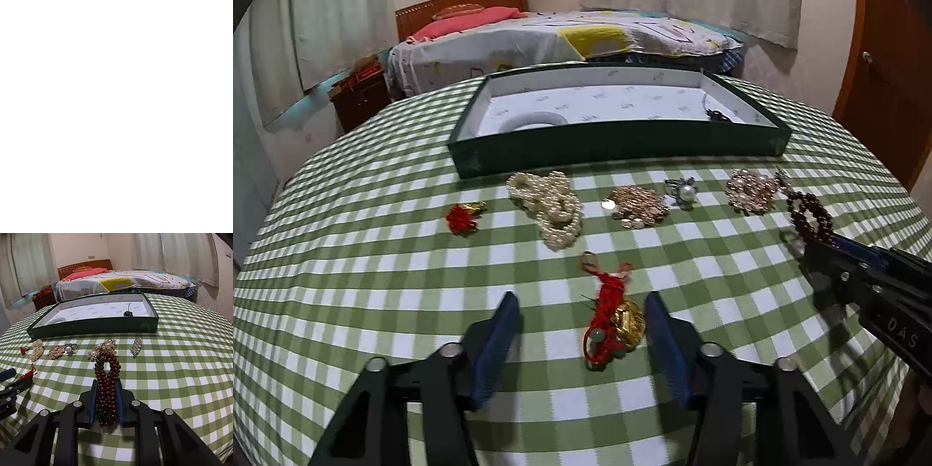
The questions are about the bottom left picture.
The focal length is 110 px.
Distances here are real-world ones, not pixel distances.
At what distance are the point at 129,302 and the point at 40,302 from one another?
82.25 inches

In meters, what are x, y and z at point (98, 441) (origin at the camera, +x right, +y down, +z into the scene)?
(-0.016, 0.092, 0.080)

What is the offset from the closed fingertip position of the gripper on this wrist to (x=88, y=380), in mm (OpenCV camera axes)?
(-25, -3, 14)

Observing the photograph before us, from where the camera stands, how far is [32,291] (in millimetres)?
1537

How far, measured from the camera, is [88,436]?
8.4cm

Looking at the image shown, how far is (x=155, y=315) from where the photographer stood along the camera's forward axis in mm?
202

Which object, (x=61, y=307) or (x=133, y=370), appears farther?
(x=61, y=307)

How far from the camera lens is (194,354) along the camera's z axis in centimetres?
15.9

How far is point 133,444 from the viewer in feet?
0.249

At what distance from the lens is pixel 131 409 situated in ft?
0.223

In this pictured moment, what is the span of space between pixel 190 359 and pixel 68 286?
4.385 ft

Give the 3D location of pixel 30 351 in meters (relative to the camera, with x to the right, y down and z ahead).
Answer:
(-0.207, 0.001, 0.205)

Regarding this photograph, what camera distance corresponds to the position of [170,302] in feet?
1.156

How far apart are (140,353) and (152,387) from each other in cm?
5.9

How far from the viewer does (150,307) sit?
0.248m

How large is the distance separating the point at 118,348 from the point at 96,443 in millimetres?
143

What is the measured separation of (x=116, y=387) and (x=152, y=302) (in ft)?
1.139

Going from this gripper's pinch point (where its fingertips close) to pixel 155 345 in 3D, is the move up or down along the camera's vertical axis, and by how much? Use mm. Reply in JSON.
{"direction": "up", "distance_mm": 52}

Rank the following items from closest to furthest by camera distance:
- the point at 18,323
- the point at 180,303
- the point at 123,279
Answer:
1. the point at 180,303
2. the point at 18,323
3. the point at 123,279

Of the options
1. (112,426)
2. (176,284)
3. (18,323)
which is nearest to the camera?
(112,426)

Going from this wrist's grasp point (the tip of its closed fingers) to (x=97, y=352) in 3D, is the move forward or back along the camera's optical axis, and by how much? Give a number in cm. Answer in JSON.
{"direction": "forward", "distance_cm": 4.5}

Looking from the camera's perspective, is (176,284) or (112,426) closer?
(112,426)

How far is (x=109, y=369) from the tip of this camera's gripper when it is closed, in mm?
28

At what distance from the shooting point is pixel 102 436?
0.085m

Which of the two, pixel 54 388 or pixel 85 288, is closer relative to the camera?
pixel 54 388

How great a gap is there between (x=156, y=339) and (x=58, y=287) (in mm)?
2248

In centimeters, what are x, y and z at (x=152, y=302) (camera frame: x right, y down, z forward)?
(12.8, -16.5, 35.0)
